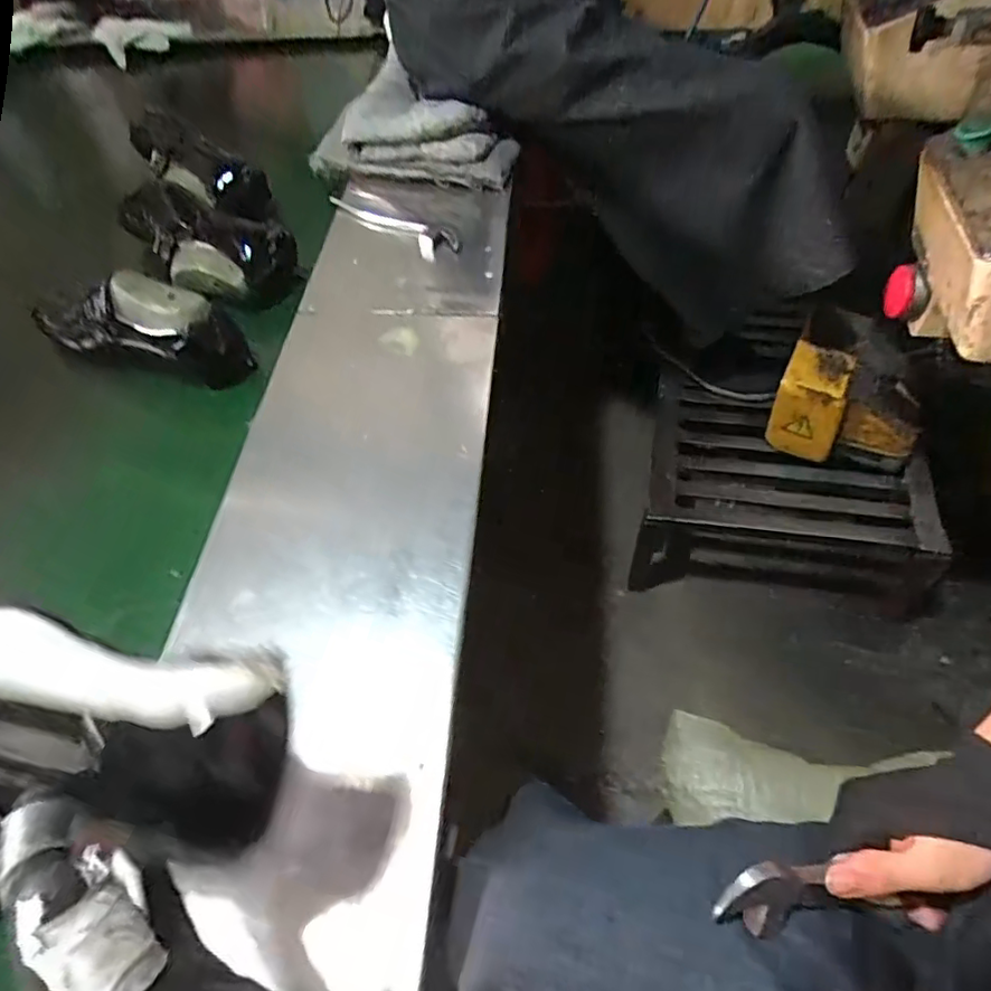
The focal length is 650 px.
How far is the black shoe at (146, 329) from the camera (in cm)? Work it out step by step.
Edge pixels: (34, 307), (258, 365)
Actual span parallel to the image plane: about 24.7 cm
Apparent span = sqrt((258 - 34)^2 + (365 - 307)^2) = 231 px
Depth = focal length * actual span / apparent span = 650 * 24.7 / 231 = 69.5 cm
